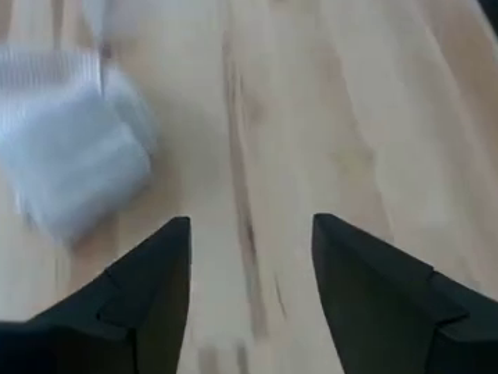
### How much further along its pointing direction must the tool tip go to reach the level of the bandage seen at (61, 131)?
roughly 16.1 cm

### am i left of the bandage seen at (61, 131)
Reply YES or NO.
NO

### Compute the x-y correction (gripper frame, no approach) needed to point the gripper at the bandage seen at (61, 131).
9.8 cm left, 2.2 cm down

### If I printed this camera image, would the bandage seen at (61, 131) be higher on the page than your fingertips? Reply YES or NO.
YES

